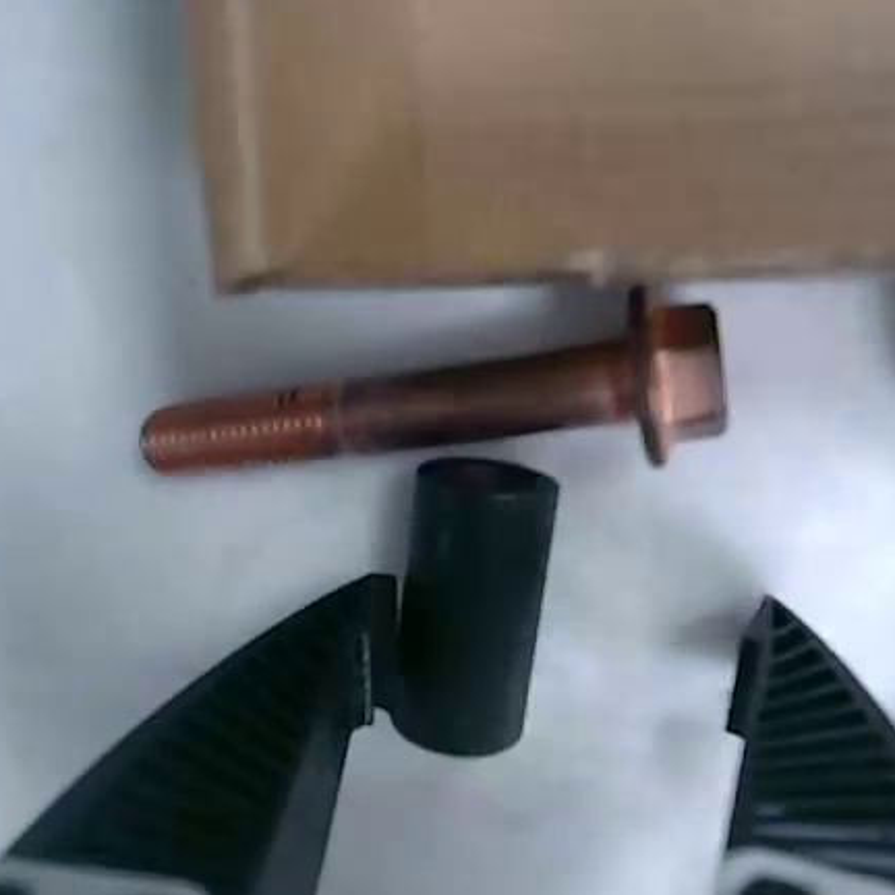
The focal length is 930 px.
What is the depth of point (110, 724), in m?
0.145
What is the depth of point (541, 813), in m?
0.135
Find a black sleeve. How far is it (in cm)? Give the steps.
Pixel: (479, 603)
Opposite edges: (444, 752), (493, 460)
Size in pixels = √((493 - 444)² + (752 - 460)²) = 296 px
Real size ≈ 4.0 cm
Distance from the camera = focal length × real size / size in pixels = 930 × 4.0 / 296 = 12.6 cm
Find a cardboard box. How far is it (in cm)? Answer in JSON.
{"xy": [645, 125], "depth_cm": 11.0}
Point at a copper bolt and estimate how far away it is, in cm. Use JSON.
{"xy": [438, 405], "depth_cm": 11.4}
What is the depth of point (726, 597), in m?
0.123
